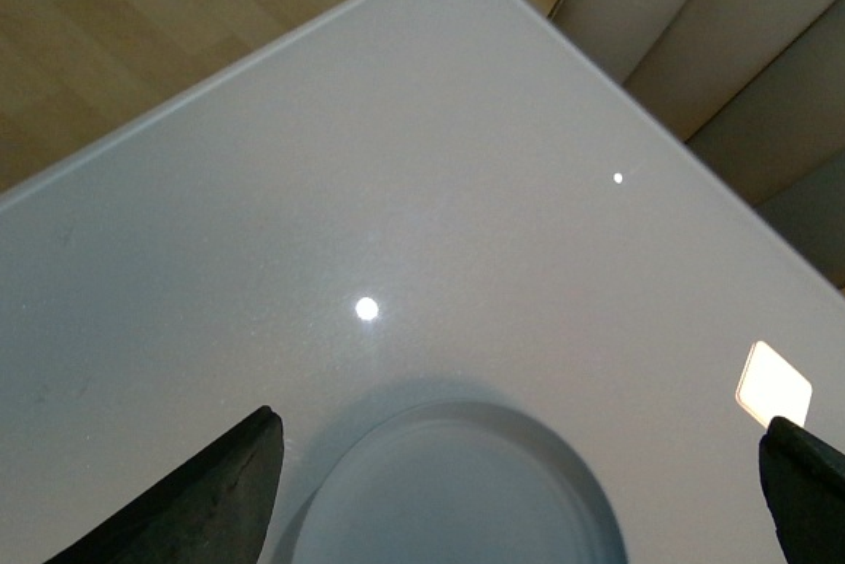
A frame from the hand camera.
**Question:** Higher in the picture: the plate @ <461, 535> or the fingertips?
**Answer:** the fingertips

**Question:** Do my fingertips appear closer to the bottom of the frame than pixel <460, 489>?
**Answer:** no

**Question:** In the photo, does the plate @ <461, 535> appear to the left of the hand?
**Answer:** yes

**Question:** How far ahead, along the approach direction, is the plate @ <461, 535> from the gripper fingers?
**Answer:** 146 mm

